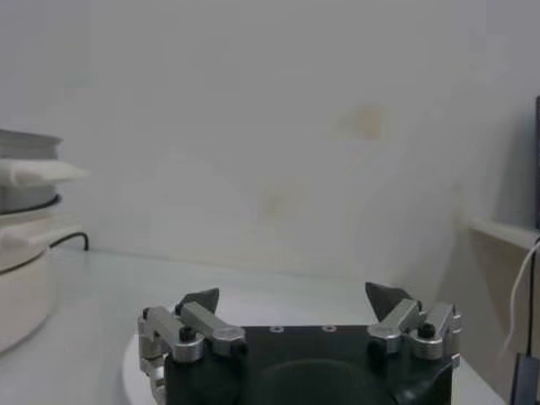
Q1. Which of the point at (84, 292) and the point at (383, 61) is at the front, depth-wise? Answer in a sentence.
A1. The point at (84, 292) is nearer.

Q2. How far is the point at (274, 184) from me, looking through this camera? Tell me briefly.
A2. About 0.713 metres from the camera.

Q3. How far does the point at (310, 89) lie from the point of view of this shot? Answer in a sentence.
A3. The camera is 0.692 metres from the point at (310, 89).

